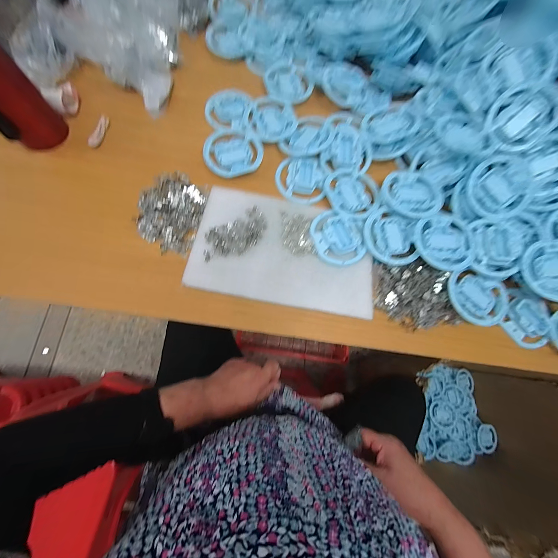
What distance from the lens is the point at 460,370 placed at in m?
1.12

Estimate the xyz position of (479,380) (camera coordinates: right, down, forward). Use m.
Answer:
(0.899, 0.455, 1.084)

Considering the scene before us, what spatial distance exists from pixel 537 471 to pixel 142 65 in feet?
5.29

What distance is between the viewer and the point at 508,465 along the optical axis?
94.6 centimetres

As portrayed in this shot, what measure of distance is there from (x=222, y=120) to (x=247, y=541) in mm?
604

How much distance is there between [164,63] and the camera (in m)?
0.49

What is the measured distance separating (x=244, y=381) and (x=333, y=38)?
0.70 meters

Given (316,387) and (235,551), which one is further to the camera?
(316,387)

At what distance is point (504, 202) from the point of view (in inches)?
16.91

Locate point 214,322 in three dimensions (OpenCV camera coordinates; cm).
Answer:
(-10.1, 6.7, 37.5)

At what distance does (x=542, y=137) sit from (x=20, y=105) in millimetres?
885

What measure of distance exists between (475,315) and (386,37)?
58.7 cm

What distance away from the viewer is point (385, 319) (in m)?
0.41

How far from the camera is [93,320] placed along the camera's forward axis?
110.2 centimetres

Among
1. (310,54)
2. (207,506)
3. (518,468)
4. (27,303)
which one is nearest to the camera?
(207,506)

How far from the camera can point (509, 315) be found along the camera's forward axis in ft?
1.40

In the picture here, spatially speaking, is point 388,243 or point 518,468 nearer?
point 388,243

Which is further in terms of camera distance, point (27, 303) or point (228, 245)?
point (27, 303)

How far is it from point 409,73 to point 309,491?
76.3cm

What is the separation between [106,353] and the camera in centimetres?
106.9

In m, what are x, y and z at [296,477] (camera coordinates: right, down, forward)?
(0.017, 0.190, 0.232)

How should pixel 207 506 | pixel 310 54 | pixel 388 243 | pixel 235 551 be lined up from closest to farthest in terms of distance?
1. pixel 235 551
2. pixel 207 506
3. pixel 388 243
4. pixel 310 54

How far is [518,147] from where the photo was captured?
1.431 feet
